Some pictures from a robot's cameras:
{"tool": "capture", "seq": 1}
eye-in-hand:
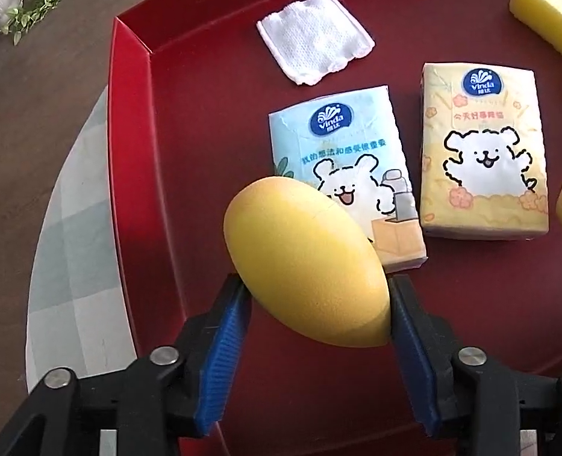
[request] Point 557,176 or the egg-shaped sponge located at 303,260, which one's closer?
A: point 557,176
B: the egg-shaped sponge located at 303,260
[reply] B
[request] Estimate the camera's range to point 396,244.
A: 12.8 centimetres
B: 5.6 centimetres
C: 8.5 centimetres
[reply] A
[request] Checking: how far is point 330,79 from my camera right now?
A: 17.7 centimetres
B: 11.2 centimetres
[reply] A
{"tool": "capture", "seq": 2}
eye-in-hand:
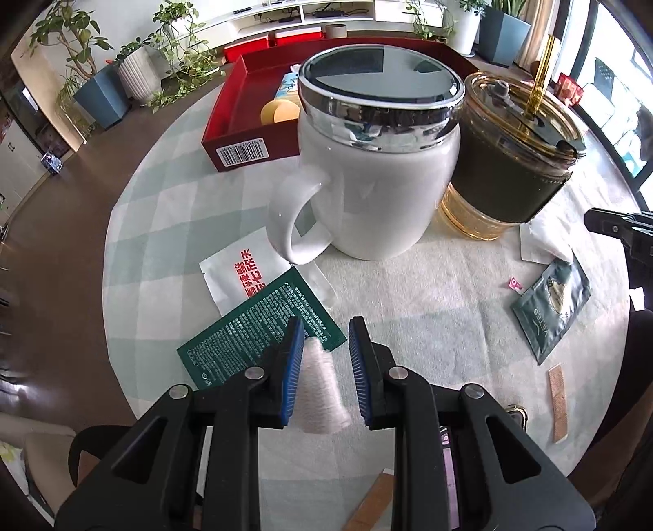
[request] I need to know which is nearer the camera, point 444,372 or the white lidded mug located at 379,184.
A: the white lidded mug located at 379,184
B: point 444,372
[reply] A
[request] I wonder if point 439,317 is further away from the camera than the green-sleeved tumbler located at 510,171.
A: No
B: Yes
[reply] B
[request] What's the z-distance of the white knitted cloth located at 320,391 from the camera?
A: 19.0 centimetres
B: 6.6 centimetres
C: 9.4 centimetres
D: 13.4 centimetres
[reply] D
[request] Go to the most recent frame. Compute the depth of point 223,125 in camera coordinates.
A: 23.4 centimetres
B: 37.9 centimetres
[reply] A
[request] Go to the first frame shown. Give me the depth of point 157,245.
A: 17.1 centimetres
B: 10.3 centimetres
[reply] A
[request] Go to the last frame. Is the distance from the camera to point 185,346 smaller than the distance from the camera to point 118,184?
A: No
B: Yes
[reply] B
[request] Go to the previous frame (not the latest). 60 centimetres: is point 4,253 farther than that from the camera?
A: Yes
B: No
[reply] A
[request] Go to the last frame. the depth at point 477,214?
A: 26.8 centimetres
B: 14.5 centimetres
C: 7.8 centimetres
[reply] B
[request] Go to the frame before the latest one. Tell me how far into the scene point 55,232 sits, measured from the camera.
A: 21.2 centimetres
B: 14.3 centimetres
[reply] A
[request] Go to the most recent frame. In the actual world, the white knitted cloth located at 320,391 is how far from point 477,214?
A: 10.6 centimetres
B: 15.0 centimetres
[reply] B
